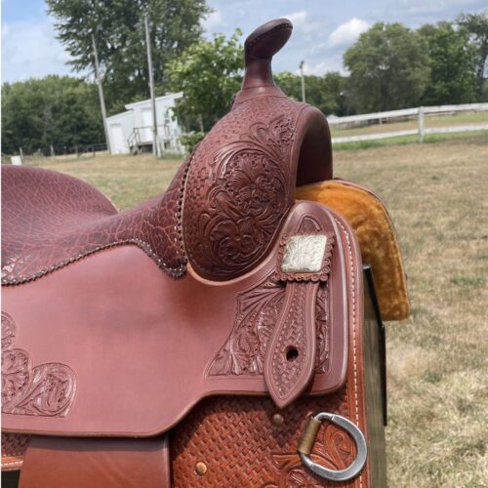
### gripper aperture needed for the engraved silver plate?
4.6 cm

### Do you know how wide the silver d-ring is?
6.8 cm

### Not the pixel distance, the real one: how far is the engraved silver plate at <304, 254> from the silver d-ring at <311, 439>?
19.5 cm

